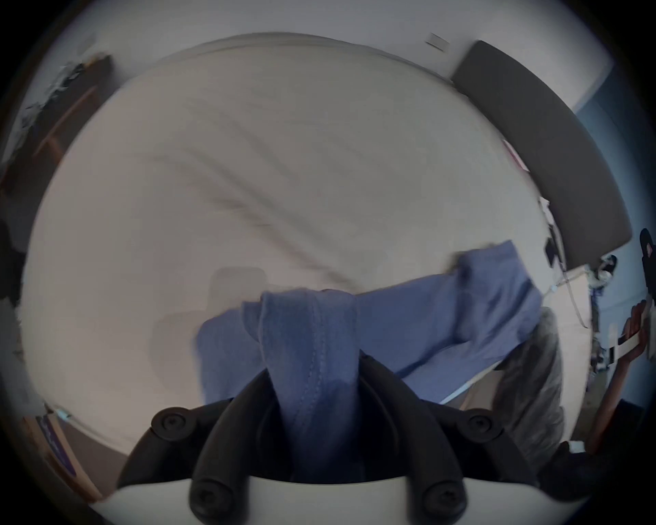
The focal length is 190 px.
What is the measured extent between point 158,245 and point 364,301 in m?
0.235

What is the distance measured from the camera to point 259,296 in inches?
6.73

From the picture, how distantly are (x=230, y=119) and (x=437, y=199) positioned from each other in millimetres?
361

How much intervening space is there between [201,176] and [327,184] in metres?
0.160

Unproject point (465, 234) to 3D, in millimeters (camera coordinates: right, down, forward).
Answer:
(222, -47, 262)

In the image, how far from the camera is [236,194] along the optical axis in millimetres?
196

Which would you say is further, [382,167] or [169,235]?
[382,167]

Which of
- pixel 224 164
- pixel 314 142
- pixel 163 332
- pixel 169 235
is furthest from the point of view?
pixel 314 142

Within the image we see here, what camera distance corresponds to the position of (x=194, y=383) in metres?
0.133

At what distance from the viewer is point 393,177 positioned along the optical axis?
0.841 feet

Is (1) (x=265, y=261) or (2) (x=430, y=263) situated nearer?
(1) (x=265, y=261)

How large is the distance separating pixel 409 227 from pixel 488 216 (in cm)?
23.5

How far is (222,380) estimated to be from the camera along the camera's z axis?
5.48 inches

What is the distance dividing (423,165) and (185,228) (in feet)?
1.199

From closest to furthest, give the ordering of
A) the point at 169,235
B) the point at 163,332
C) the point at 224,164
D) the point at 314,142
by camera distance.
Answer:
the point at 163,332
the point at 169,235
the point at 224,164
the point at 314,142

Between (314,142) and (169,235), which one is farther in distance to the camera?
(314,142)

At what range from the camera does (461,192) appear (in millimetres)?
293

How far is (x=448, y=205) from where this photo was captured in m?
0.270

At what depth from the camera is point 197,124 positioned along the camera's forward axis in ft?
0.717

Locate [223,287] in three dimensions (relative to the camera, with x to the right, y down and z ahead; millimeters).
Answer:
(-99, 23, 165)

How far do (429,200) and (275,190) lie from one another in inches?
8.76

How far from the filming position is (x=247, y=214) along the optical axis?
0.192m

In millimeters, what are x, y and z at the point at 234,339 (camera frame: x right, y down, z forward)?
(-84, 69, 153)
